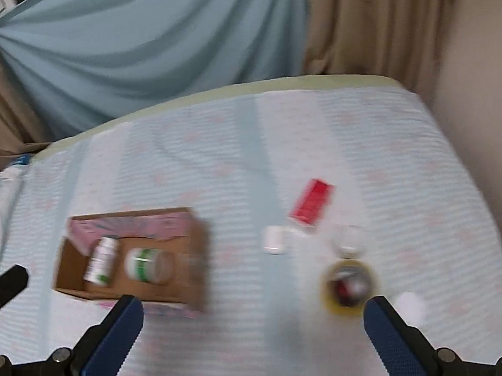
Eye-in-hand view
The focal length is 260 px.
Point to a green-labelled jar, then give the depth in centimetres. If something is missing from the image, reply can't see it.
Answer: x=146, y=266, 44.8 cm
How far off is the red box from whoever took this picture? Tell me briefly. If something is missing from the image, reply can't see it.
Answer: Relative to the camera, the red box sits at a depth of 48.8 cm.
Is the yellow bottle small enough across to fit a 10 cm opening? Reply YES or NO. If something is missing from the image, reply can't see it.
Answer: can't see it
